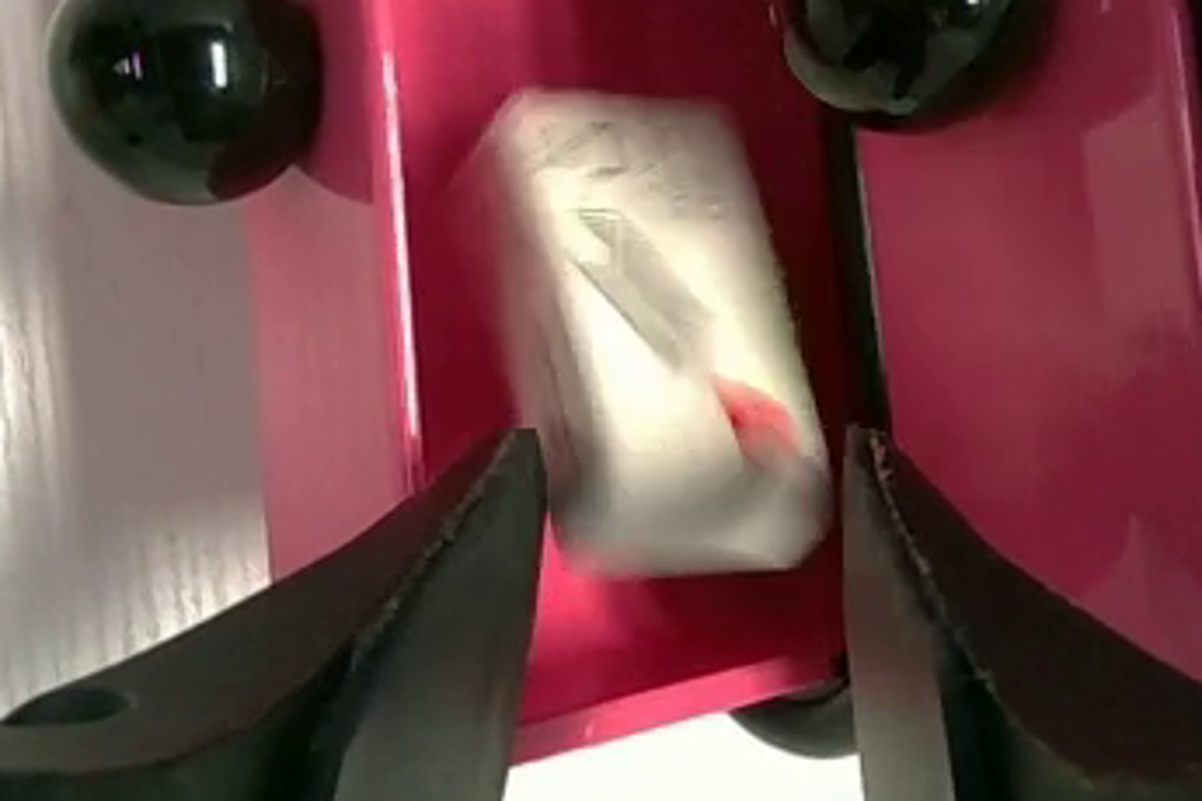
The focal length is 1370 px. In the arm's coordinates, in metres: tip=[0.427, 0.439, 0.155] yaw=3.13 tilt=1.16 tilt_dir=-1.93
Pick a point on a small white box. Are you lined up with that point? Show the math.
Small white box: at (656, 374)
Spot straight below the gripper: (675, 462)
Gap right in the image ≈ -0.002 m
Gap up in the image ≈ 0.010 m
Image right, in the arm's axes = (cos(yaw), sin(yaw)) = (cos(3.13), sin(3.13)) = (-1.000, 0.012)
Image up, in the arm's axes = (-sin(yaw), cos(yaw)) = (-0.012, -1.000)
Move = gap right × image right + gap up × image up = -0.002 × (-1.000, 0.012) + 0.010 × (-0.012, -1.000) = (0.002, -0.010) m
New position = tip + move = (0.427, 0.439) + (0.002, -0.010) = (0.429, 0.429) m
Length of the move = √(0.002² + (-0.010)²) = 0.010 m
Lined up (within 0.02 m)? 0.010 < 0.02, so yes
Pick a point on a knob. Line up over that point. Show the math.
Knob: at (182, 53)
Spot straight below the gripper: (675, 462)
Gap right in the image ≈ -0.050 m
Gap up in the image ≈ 0.043 m
Image right, in the arm's axes = (cos(yaw), sin(yaw)) = (cos(3.13), sin(3.13)) = (-1.000, 0.012)
Image up, in the arm's axes = (-sin(yaw), cos(yaw)) = (-0.012, -1.000)
Move = gap right × image right + gap up × image up = -0.050 × (-1.000, 0.012) + 0.043 × (-0.012, -1.000) = (0.049, -0.044) m
New position = tip + move = (0.427, 0.439) + (0.049, -0.044) = (0.476, 0.395) m
Length of the move = √(0.049² + (-0.044)²) = 0.066 m
Lined up already (within 0.02 m)? 0.066 ≥ 0.02, so no
